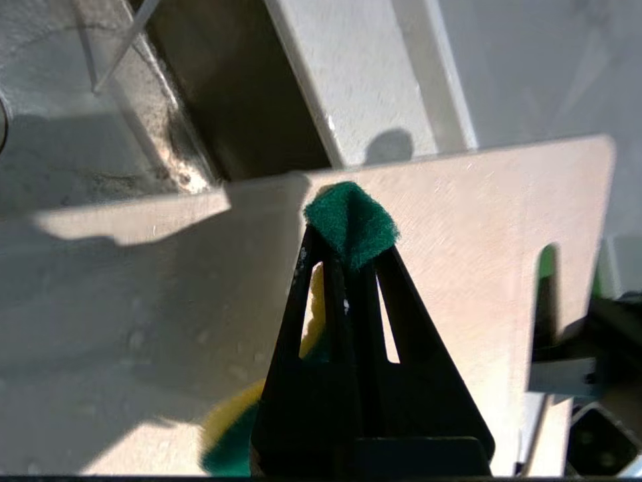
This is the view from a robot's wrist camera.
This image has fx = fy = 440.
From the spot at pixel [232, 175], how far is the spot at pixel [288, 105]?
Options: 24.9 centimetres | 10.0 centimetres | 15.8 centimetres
15.8 centimetres
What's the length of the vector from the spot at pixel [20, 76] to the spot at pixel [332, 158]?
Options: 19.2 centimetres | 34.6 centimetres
34.6 centimetres
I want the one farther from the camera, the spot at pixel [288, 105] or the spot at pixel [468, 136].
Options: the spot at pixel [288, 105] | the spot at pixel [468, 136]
the spot at pixel [468, 136]
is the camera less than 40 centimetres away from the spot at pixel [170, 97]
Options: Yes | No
No
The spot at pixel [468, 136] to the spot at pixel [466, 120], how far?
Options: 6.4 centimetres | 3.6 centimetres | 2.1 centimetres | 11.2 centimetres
2.1 centimetres
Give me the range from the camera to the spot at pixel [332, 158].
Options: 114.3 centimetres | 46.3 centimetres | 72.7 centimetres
46.3 centimetres
